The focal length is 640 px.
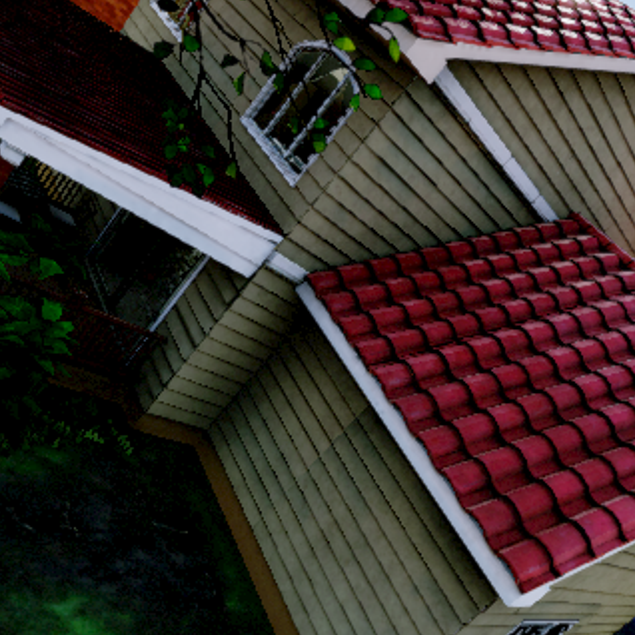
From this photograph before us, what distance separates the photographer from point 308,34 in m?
9.99

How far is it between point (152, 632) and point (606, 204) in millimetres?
9440

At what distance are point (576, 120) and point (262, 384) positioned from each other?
5926mm

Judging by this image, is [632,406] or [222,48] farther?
[222,48]

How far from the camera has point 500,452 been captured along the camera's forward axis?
6590 mm

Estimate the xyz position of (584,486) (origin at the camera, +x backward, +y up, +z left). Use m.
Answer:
(-6.23, -1.76, -2.82)

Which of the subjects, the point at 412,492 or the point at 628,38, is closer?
the point at 412,492

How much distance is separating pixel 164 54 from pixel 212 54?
886 centimetres

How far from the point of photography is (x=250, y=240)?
860cm

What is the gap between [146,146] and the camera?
8275 mm

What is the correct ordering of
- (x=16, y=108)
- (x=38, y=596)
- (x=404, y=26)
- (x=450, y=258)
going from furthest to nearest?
1. (x=450, y=258)
2. (x=404, y=26)
3. (x=16, y=108)
4. (x=38, y=596)

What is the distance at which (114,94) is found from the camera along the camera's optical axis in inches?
364

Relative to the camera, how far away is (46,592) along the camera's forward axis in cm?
639

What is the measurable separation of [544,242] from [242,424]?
17.8ft

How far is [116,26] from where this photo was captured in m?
22.3

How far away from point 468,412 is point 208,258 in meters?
4.50

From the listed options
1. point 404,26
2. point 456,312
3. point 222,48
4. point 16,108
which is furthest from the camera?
point 222,48

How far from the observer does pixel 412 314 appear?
8422 millimetres

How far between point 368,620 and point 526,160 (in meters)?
6.75

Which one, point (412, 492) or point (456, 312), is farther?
point (456, 312)

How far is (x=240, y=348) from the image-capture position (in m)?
9.49

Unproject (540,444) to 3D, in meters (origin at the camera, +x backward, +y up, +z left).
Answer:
(-6.65, -1.38, -2.46)

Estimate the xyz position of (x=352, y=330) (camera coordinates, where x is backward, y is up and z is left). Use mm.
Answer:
(-8166, -203, -474)
